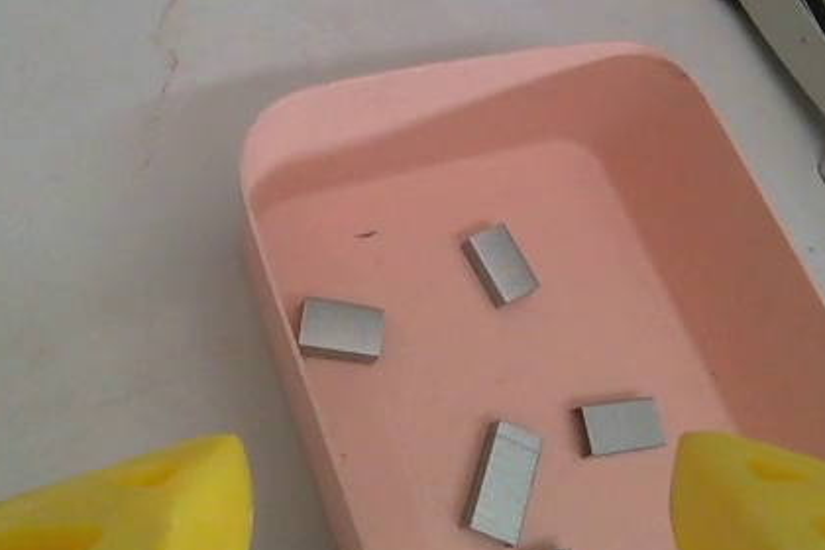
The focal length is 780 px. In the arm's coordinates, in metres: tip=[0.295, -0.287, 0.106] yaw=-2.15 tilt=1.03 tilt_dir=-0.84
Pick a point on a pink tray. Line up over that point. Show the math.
Pink tray: at (676, 299)
Spot straight below the gripper: (301, 544)
Gap right in the picture: about 0.105 m
Gap up in the picture: about 0.068 m
Picture right, in the arm's axes = (cos(yaw), sin(yaw)) = (cos(-2.15), sin(-2.15)) = (-0.547, -0.837)
Picture up, in the arm's axes = (-sin(yaw), cos(yaw)) = (0.837, -0.547)
Move = gap right * picture right + gap up * picture up = 0.105 * (-0.547, -0.837) + 0.068 * (0.837, -0.547) = (-0.001, -0.125) m
New position = tip + move = (0.295, -0.287) + (-0.001, -0.125) = (0.294, -0.412) m
Length of the move = sqrt((-0.001)^2 + (-0.125)^2) = 0.125 m
Lined up already (within 0.02 m)? 0.125 >= 0.02, so no
